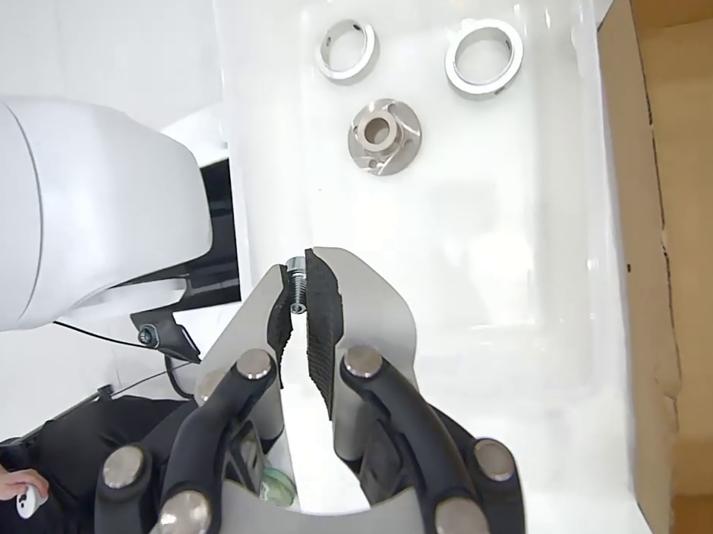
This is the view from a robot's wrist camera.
Question: For a two-finger grasp, how wide is the flanged hub in cm?
Answer: 5.5 cm

Question: how far is it the flanged hub at (403, 141) to the small bolt at (294, 281)
Report lengths in cm.
Answer: 17.8 cm

Question: If I'm looking through this camera, how far away is the flanged hub in cm?
Answer: 25.9 cm

Question: So how far away from us is the small bolt in this picture in cm?
Answer: 12.7 cm

